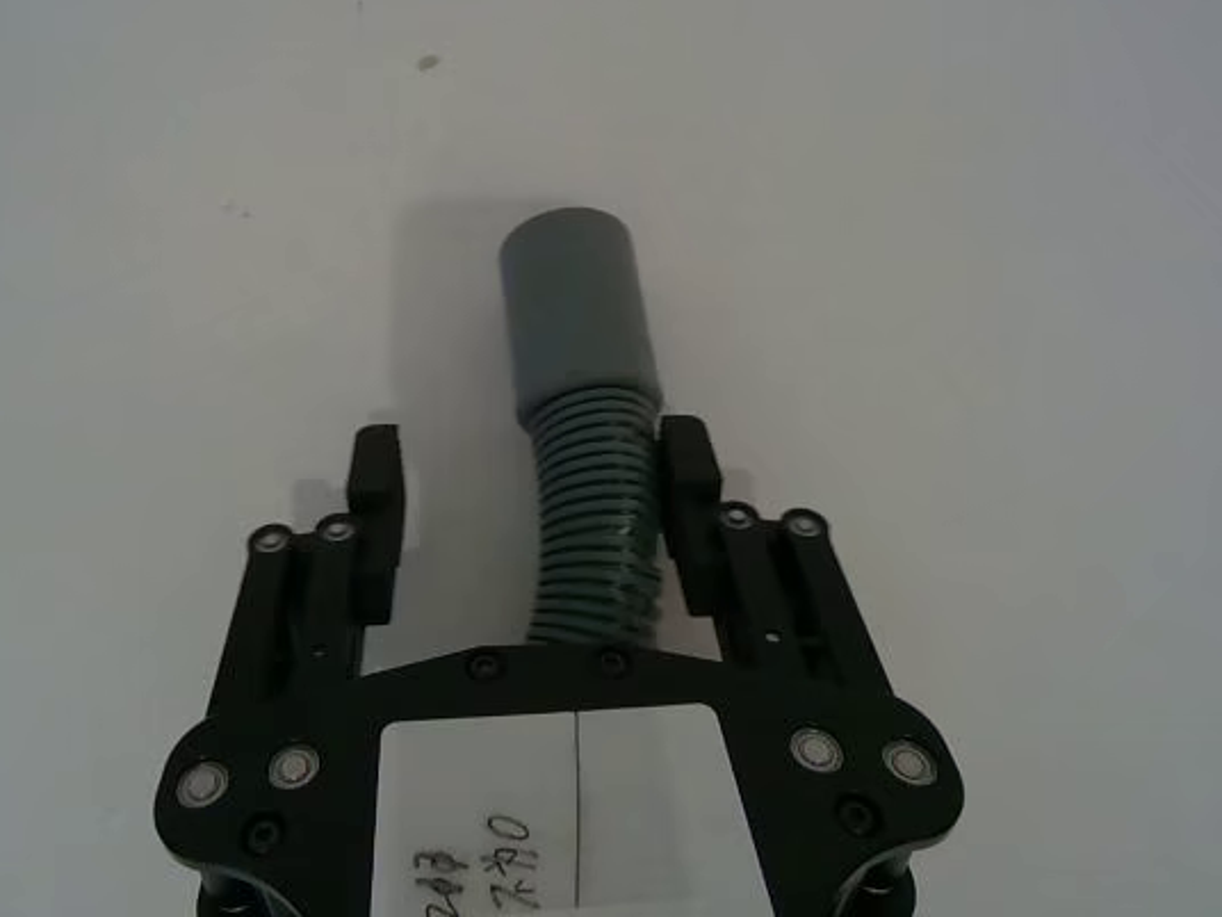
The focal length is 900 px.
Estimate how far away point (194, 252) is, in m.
0.194
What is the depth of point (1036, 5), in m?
0.208
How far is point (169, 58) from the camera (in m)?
0.216
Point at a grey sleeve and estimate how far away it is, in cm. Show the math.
Pixel: (573, 306)
Edge pixels: (507, 320), (642, 302)
Span in pixels = √((642 - 507)² + (320 - 302)²) = 136 px
Actual span ≈ 2.6 cm
Distance = focal length × actual span / span in pixels = 900 × 2.6 / 136 = 17.2 cm
